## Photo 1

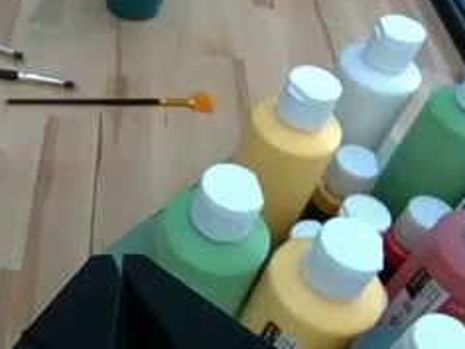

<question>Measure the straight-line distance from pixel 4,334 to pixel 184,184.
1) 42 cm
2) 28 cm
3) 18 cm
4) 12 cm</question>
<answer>3</answer>
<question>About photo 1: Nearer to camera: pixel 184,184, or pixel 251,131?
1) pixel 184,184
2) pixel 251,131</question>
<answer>2</answer>
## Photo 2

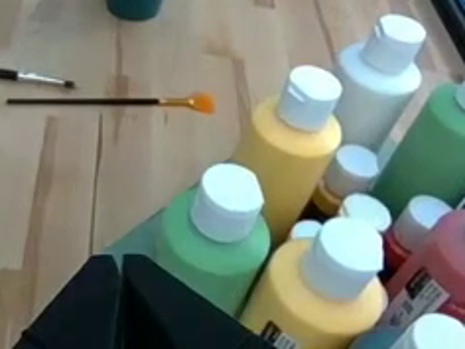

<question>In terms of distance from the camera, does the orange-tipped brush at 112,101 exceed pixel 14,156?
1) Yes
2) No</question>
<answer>1</answer>
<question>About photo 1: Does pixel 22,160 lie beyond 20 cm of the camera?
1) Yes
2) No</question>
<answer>1</answer>
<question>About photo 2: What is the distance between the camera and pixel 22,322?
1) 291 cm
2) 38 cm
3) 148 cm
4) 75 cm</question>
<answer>2</answer>
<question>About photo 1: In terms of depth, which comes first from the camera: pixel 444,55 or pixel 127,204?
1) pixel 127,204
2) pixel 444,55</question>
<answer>1</answer>
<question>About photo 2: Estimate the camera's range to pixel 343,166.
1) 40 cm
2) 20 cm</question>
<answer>1</answer>
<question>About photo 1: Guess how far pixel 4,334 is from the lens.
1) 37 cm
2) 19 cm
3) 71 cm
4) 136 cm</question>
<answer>1</answer>
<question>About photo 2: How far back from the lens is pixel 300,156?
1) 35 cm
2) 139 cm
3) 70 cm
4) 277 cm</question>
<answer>1</answer>
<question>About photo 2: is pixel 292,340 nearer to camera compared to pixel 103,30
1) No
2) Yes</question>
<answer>2</answer>
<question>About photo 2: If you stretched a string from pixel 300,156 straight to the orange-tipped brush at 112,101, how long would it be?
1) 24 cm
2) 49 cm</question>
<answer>1</answer>
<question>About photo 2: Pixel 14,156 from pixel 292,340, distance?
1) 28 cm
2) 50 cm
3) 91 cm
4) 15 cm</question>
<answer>1</answer>
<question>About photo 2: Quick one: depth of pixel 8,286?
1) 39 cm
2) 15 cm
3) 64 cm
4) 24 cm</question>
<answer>1</answer>
